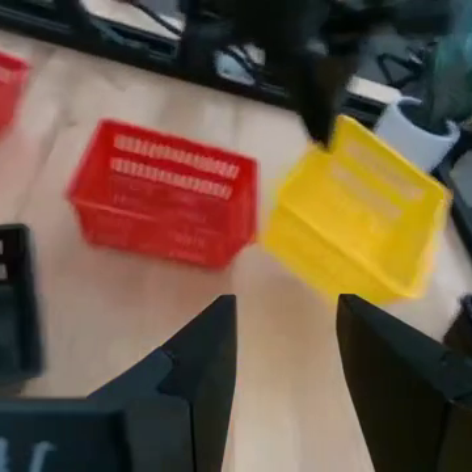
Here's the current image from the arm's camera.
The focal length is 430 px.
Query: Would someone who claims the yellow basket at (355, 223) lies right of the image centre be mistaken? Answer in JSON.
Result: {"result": "no"}
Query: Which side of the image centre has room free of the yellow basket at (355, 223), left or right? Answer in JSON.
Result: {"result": "left"}
